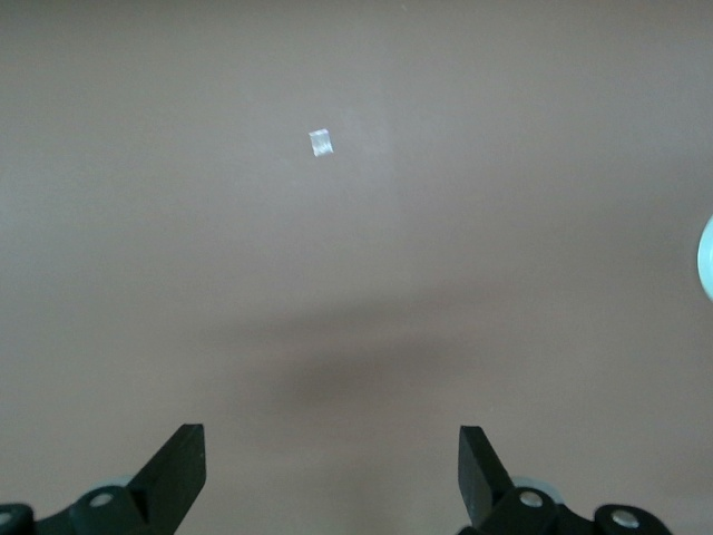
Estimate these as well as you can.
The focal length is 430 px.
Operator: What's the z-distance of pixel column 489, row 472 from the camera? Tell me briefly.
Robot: Roughly 0.117 m.
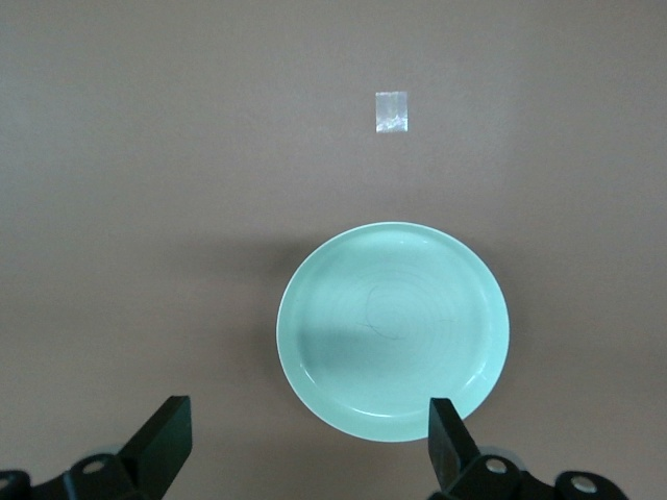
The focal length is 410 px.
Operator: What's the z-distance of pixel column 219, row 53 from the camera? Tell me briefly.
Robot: Roughly 0.302 m.
